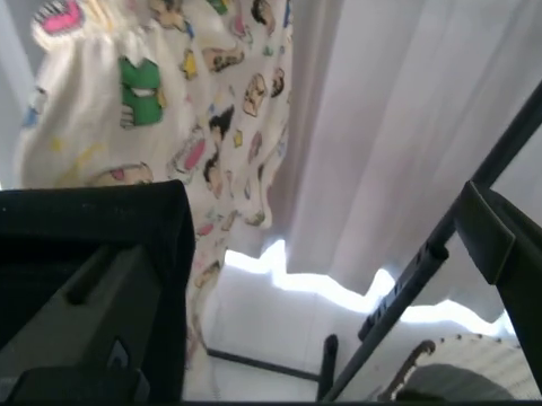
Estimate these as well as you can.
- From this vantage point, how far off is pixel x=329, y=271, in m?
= 1.208
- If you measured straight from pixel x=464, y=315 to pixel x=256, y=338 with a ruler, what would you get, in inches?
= 26.3
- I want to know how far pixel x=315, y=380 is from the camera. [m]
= 1.011
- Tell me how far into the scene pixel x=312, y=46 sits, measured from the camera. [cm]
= 75.2
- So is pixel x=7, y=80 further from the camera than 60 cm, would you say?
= yes
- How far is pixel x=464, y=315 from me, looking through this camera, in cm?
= 113.3
